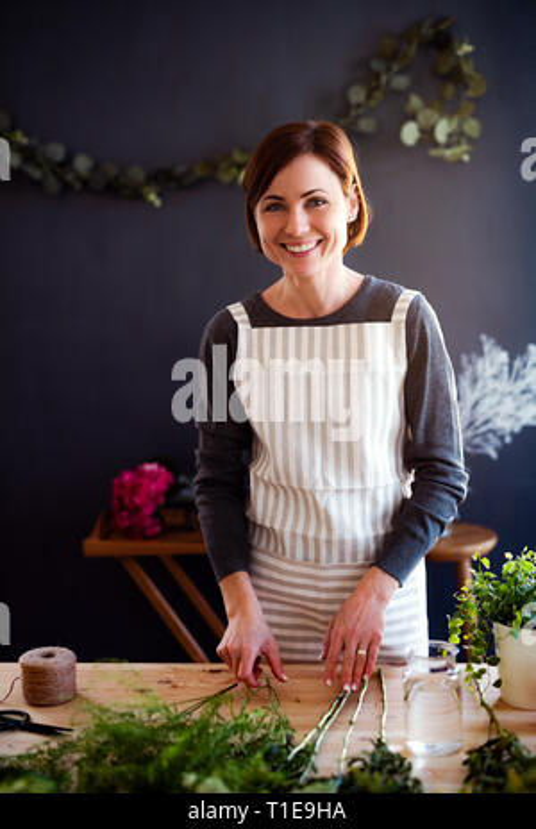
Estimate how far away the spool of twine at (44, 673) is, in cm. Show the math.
Endpoints: (47, 646), (47, 707)
Real span ~ 9.3 cm
Span in pixels = 707 - 646 = 61 px
Focal length ~ 860 px
Depth = focal length * real span / span in pixels = 860 * 9.3 / 61 = 131.1 cm
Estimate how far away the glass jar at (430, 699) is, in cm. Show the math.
Endpoints: (431, 641), (434, 756)
Real span ~ 15.3 cm
Span in pixels = sqrt((434 - 431)**2 + (756 - 641)**2) = 115 px
Depth = focal length * real span / span in pixels = 860 * 15.3 / 115 = 114.4 cm
